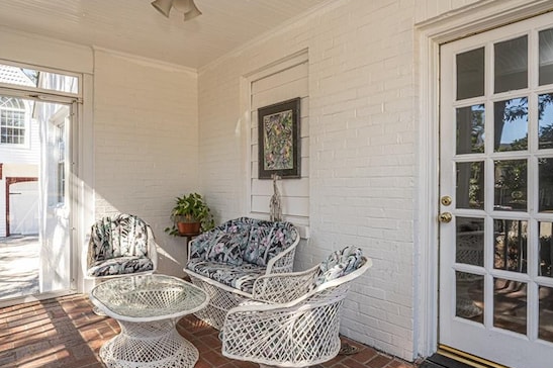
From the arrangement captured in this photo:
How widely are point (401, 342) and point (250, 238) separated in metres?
1.54

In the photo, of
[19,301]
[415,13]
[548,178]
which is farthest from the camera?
[19,301]

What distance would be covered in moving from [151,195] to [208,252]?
145cm

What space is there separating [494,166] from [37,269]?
4.44m

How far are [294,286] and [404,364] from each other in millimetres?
911

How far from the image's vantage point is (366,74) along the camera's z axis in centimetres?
268

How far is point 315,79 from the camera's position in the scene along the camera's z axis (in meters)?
3.06

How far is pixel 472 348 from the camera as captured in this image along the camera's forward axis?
2319 mm

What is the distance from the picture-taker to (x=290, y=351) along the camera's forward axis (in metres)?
1.70

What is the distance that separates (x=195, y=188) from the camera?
4.64 m

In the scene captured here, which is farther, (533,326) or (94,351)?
(94,351)

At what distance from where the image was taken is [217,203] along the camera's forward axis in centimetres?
433

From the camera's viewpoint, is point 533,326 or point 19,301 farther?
point 19,301

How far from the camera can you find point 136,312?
7.21 feet

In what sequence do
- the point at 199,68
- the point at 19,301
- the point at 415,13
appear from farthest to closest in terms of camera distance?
1. the point at 199,68
2. the point at 19,301
3. the point at 415,13

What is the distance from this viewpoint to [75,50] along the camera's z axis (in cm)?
373

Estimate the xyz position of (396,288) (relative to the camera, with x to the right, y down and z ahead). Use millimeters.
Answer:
(849, 744, 2497)

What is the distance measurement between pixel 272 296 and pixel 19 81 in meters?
3.37

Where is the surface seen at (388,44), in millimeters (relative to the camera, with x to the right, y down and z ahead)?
(798, -992, 2553)

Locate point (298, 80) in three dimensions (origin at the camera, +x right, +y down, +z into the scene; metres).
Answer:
(0.21, -1.00, 3.41)

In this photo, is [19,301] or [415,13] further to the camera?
[19,301]

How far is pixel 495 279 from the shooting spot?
7.32 ft

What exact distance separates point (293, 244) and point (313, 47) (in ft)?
5.66
